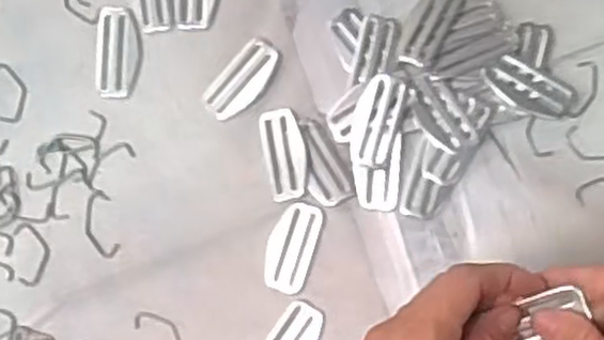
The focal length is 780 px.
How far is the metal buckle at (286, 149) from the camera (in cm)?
50.9
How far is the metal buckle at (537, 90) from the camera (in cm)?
49.5
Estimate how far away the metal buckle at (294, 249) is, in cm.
51.4
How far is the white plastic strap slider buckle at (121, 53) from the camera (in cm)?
52.6
